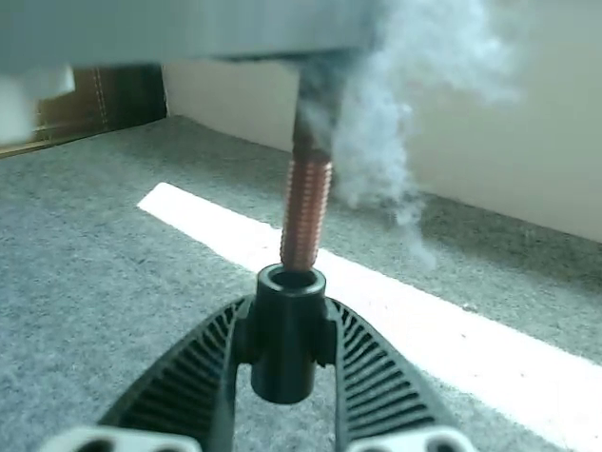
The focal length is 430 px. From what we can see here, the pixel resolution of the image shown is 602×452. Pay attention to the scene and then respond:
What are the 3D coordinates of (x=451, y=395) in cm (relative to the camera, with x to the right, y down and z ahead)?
(9.2, 10.4, 26.3)

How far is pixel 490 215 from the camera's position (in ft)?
1.507

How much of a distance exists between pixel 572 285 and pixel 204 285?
1.004 feet

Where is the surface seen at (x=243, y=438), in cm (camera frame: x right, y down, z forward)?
(-3.2, 11.7, 23.9)

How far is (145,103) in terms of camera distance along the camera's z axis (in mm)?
737

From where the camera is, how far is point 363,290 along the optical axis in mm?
350

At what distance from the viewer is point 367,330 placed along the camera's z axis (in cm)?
10.7

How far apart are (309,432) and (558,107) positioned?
1.168ft

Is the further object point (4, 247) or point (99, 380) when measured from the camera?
point (4, 247)

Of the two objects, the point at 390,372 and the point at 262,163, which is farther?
the point at 262,163

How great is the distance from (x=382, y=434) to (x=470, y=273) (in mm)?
322

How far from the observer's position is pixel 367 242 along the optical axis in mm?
413

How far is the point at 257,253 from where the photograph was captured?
0.395 m

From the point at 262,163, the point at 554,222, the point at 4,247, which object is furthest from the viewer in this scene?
the point at 262,163

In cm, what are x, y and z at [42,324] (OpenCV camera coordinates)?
(-18.8, 7.1, 31.7)

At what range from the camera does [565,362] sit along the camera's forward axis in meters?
0.285

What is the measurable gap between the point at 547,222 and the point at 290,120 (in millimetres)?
345

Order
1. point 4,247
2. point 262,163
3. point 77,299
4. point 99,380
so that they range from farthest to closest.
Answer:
point 262,163 → point 4,247 → point 77,299 → point 99,380

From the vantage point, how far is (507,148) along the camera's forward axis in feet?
1.425

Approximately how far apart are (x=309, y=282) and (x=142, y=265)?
0.299 m

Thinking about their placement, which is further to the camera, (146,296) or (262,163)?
(262,163)

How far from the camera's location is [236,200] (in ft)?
1.606

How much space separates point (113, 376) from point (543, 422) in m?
0.261
